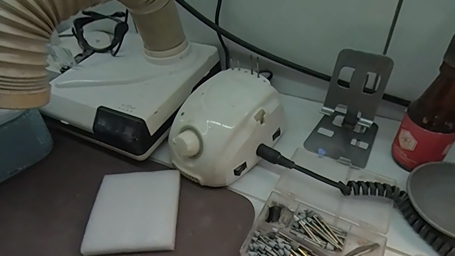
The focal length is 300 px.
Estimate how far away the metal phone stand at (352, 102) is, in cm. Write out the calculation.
Endpoints: (367, 52), (333, 159)
True size: about 13.2 cm
Apparent size = sqrt((367 - 333)^2 + (159 - 52)^2) = 112 px
Distance from the camera = focal length * true size / apparent size = 300 * 13.2 / 112 = 35.4 cm
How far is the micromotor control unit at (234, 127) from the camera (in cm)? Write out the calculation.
Endpoints: (179, 171), (270, 81)
True size: about 15.7 cm
Apparent size = sqrt((270 - 179)^2 + (171 - 81)^2) = 128 px
Distance from the camera = focal length * true size / apparent size = 300 * 15.7 / 128 = 36.8 cm
